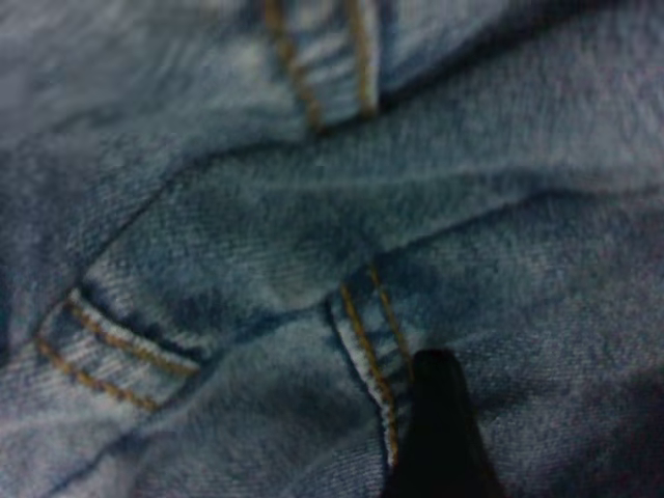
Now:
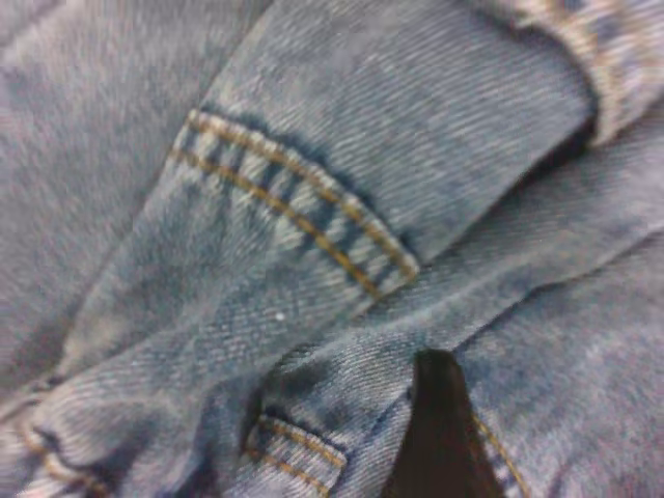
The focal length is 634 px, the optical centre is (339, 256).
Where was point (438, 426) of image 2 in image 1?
on the gripper
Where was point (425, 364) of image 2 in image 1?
on the gripper
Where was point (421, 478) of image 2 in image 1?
on the gripper
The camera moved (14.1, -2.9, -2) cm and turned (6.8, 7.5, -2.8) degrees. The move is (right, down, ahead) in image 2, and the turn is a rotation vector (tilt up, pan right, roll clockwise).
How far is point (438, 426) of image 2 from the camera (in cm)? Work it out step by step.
In image 1: it moves with the camera, so can't triangulate
Estimated depth ≈ 9.6 cm
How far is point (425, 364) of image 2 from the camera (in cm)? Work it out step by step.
In image 1: it moves with the camera, so can't triangulate
Estimated depth ≈ 11.9 cm
